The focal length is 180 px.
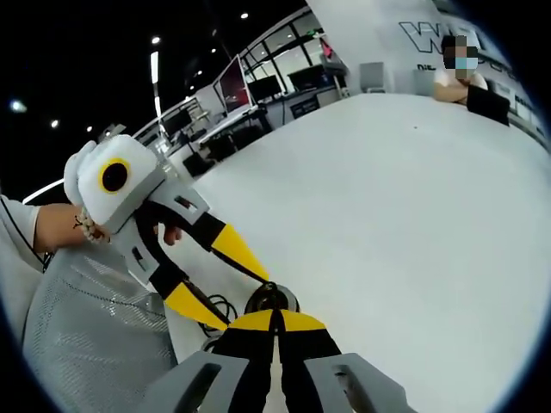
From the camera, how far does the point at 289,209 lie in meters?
0.24

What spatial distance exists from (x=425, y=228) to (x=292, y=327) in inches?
6.32

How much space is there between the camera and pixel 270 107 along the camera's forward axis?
5.779 feet

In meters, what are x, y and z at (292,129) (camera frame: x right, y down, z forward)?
(0.051, -0.307, 0.565)

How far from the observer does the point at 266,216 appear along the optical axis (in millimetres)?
255

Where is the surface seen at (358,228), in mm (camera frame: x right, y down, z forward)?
(85, 9, 177)

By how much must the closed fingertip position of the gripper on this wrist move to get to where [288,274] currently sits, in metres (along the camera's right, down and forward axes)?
(0.007, -0.009, 0.046)

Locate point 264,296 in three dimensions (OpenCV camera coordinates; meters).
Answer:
(-0.010, 0.063, 0.141)

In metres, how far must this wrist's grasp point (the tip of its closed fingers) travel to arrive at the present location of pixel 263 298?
0.02

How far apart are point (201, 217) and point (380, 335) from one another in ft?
0.54

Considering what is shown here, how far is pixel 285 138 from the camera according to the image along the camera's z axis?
1.679ft

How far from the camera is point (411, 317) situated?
0.308ft

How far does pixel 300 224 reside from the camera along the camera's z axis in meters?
0.21

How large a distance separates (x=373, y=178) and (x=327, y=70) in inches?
95.20

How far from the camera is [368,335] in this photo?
0.10 m

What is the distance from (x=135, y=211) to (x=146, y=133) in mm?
5666

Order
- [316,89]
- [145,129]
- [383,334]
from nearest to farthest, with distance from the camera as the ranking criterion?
1. [383,334]
2. [316,89]
3. [145,129]

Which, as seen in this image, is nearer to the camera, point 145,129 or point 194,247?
point 194,247

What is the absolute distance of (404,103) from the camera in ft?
1.52

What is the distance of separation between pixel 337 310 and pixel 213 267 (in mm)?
161

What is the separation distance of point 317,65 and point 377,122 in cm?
292.2

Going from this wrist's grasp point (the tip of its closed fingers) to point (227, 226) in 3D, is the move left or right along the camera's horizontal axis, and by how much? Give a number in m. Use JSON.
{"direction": "left", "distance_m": 0.041}

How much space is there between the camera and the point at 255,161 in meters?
0.45

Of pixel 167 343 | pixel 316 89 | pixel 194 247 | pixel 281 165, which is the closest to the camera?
pixel 167 343

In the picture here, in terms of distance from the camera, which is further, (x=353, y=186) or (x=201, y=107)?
(x=201, y=107)

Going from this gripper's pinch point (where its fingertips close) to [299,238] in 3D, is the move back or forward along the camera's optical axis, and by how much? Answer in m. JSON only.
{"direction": "forward", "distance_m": 0.074}

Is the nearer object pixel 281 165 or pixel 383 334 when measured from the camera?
pixel 383 334
